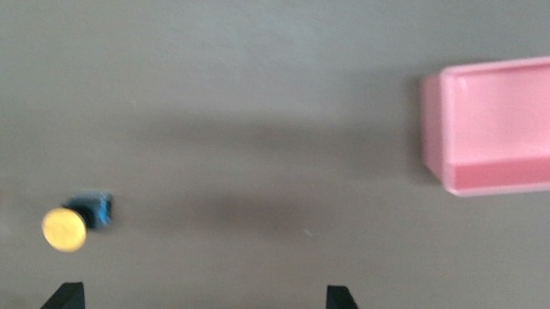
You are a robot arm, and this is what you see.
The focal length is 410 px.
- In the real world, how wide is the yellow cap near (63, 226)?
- 4.0 cm
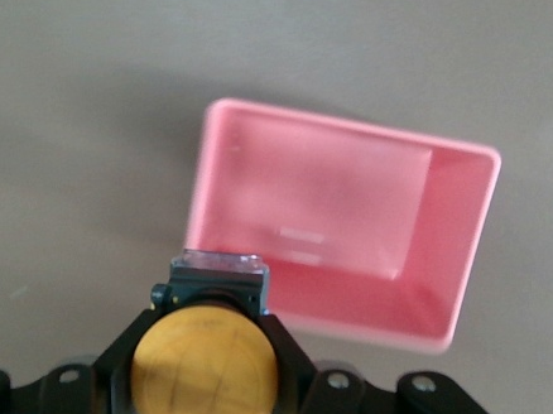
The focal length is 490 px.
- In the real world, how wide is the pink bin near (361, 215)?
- 14.3 cm
